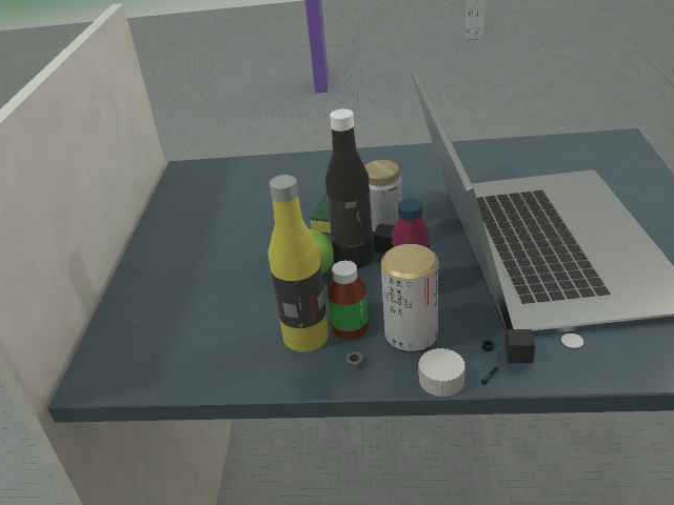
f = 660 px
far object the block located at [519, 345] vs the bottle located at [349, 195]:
the bottle
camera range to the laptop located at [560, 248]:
93.9 centimeters
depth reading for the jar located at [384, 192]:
98.0 centimeters
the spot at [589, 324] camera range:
81.7 centimeters
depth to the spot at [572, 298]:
85.4 centimeters
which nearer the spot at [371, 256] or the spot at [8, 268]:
the spot at [8, 268]
